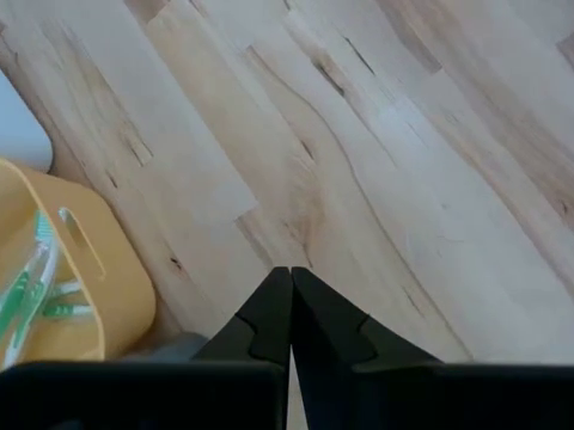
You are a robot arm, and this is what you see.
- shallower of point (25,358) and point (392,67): point (392,67)
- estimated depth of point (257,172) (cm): 25
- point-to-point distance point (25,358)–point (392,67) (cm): 33
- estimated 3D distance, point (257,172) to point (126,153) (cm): 10
